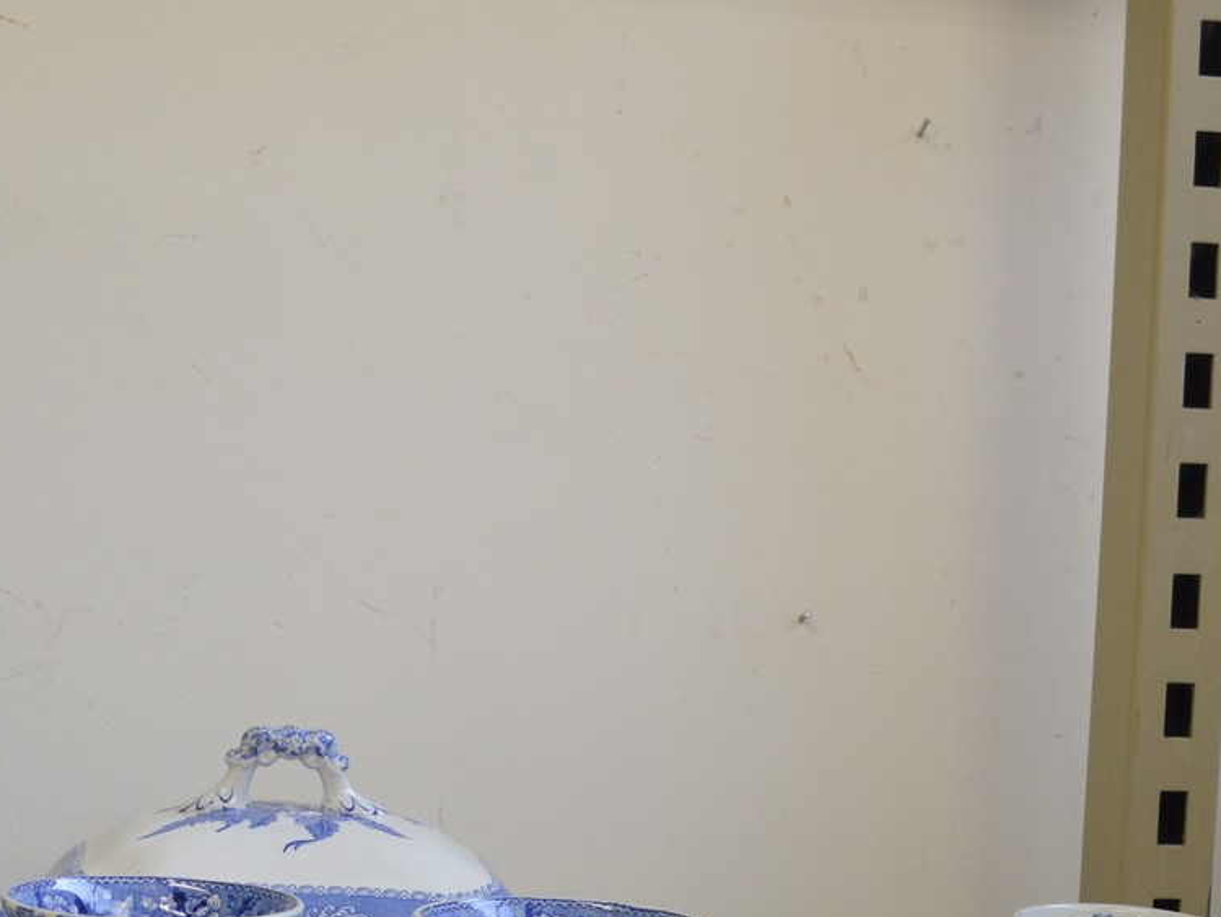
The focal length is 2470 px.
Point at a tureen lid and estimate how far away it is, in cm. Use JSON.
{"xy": [287, 834], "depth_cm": 100.8}
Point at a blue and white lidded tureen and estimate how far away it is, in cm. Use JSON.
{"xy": [336, 896], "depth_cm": 97.3}
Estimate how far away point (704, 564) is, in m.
1.29
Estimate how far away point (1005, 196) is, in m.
1.30
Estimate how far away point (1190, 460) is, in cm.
111.0
